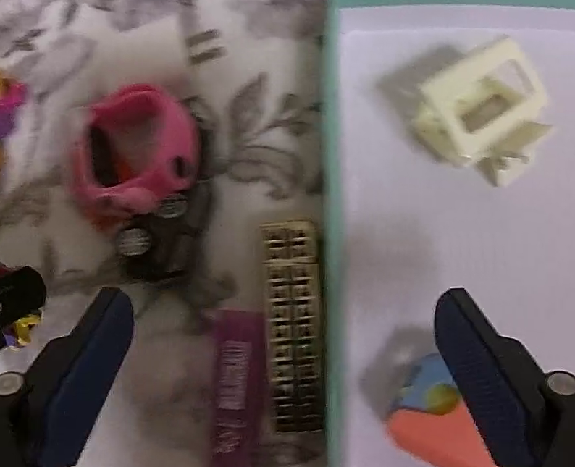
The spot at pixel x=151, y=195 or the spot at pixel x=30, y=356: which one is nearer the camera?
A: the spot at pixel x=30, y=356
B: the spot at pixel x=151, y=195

B

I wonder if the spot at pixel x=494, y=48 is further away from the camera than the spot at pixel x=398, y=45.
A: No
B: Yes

A

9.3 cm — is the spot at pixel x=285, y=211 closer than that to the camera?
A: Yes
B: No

B

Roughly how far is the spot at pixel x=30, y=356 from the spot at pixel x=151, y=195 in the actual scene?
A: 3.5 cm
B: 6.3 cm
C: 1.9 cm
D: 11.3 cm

D

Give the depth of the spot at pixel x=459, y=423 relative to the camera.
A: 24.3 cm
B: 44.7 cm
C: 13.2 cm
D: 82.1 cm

C

